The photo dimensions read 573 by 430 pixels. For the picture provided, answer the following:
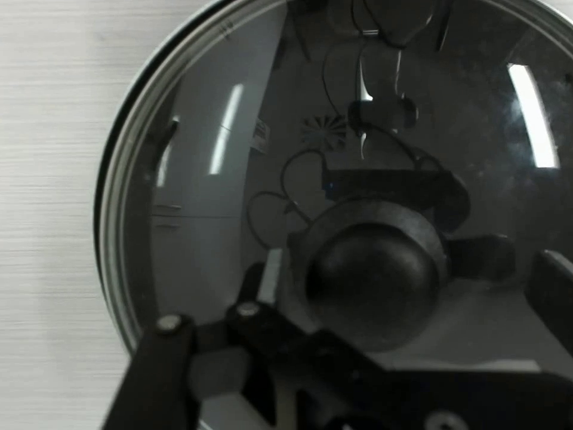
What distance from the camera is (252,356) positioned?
108 mm

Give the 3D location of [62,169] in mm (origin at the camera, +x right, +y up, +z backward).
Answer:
(-162, 33, -335)

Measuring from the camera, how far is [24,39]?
32.1cm

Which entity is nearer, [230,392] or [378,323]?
[230,392]

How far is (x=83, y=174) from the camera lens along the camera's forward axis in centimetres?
33.4

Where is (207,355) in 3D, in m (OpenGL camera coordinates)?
(-0.019, -0.035, -0.110)

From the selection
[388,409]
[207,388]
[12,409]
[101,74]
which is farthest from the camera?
[12,409]

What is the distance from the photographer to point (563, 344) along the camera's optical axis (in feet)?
0.433

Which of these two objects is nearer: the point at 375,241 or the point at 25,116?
the point at 375,241

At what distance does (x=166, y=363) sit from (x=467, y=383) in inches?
2.53

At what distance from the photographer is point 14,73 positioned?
32.6 centimetres

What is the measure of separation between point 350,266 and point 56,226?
10.74 inches

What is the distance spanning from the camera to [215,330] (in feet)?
0.381

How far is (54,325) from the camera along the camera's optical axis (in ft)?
1.185

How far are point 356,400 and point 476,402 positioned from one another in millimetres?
26

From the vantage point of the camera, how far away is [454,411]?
75mm

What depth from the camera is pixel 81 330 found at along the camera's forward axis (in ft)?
1.178

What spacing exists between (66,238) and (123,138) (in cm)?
17.6

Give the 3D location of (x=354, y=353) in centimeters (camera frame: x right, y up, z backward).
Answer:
(1.4, -2.9, -9.1)

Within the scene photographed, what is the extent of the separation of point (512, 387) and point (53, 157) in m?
0.336

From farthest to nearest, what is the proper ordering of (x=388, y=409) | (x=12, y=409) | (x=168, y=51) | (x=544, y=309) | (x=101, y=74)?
1. (x=12, y=409)
2. (x=101, y=74)
3. (x=168, y=51)
4. (x=544, y=309)
5. (x=388, y=409)

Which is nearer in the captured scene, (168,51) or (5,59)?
(168,51)

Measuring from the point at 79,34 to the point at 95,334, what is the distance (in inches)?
8.72
